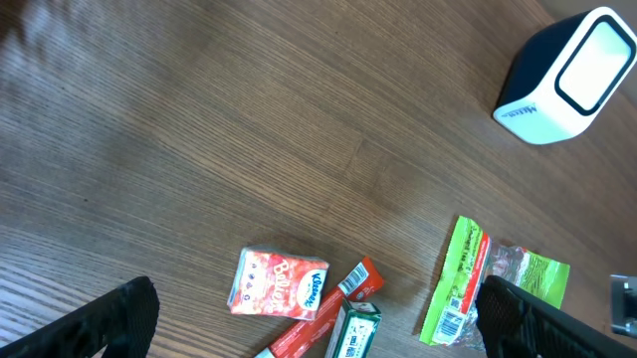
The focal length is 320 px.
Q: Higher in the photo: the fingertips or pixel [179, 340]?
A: the fingertips
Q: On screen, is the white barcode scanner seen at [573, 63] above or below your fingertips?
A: above
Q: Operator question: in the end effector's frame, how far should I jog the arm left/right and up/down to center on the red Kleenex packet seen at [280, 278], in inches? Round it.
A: left by 1 inch; down by 4 inches
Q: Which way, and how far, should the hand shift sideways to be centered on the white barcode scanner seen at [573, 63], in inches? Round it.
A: right by 10 inches
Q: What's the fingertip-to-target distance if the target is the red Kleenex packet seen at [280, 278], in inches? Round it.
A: roughly 7 inches
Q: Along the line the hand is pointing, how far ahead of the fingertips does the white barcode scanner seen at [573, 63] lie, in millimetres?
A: roughly 272 millimetres
